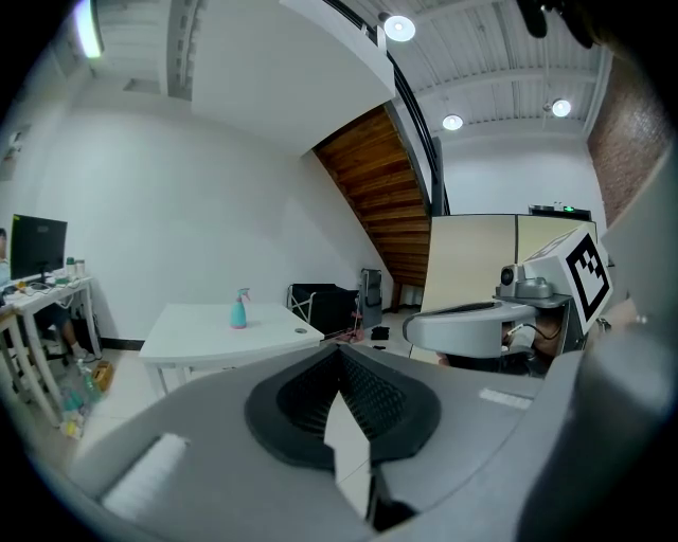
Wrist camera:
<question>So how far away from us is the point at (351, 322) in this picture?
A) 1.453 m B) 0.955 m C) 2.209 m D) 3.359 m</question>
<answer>C</answer>
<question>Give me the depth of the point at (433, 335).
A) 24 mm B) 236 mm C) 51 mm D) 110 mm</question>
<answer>D</answer>
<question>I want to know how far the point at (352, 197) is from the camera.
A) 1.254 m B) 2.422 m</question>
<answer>B</answer>
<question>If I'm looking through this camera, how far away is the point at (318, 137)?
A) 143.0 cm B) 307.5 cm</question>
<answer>A</answer>
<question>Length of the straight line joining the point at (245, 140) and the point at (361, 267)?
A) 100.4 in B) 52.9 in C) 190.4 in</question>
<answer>A</answer>
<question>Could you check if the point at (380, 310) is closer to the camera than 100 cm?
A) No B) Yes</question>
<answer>A</answer>
